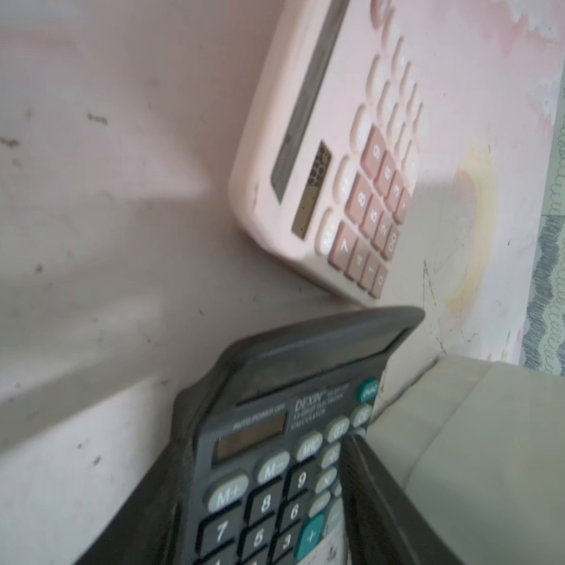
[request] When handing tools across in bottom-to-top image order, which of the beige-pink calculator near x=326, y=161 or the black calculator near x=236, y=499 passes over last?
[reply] The beige-pink calculator.
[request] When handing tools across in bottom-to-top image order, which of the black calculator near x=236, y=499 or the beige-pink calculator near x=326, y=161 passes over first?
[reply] The black calculator.
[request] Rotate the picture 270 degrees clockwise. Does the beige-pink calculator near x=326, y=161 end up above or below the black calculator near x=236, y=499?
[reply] Above.
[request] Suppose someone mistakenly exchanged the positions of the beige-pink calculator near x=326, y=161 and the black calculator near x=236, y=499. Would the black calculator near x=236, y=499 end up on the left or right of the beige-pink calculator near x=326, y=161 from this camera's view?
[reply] Right.
